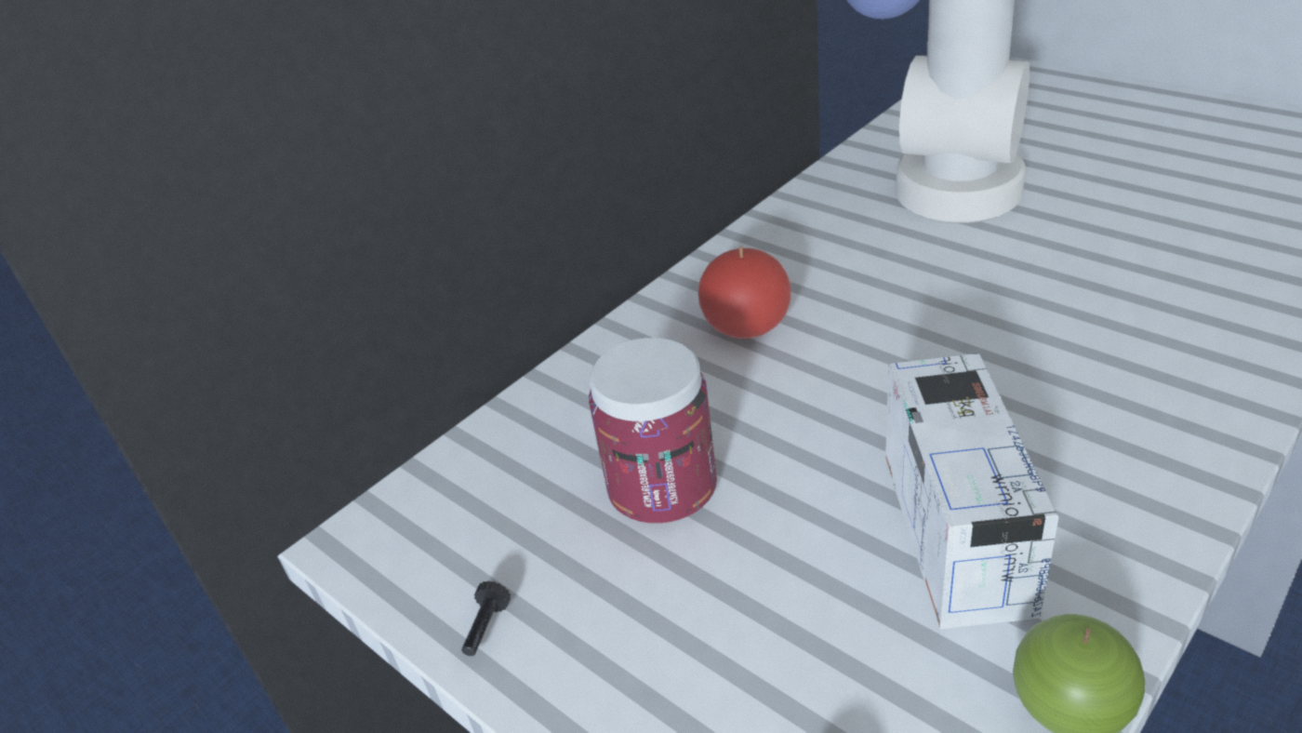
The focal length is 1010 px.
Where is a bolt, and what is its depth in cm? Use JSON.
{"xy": [488, 604], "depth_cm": 67.6}
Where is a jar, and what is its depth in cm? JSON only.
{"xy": [653, 430], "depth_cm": 67.4}
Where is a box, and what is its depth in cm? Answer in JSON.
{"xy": [967, 493], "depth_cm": 59.9}
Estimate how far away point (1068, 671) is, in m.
0.539
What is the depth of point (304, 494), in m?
1.077
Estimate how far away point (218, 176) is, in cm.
88.6
